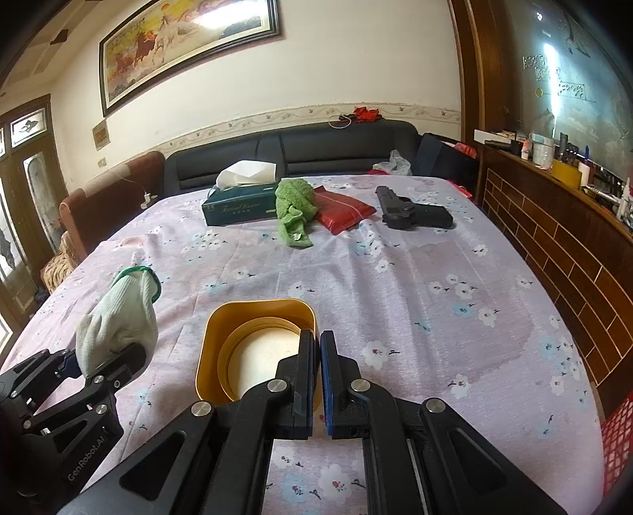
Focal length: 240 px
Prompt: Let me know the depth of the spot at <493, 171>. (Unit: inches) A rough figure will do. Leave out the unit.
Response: 30

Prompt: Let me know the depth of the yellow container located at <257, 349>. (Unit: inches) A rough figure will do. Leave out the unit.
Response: 5

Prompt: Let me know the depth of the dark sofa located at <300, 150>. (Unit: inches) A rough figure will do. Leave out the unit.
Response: 50

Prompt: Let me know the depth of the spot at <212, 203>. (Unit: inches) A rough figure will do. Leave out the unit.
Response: 15

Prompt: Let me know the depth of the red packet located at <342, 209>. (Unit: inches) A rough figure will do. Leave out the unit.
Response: 14

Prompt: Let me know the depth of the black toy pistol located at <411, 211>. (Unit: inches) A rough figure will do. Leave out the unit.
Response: 13

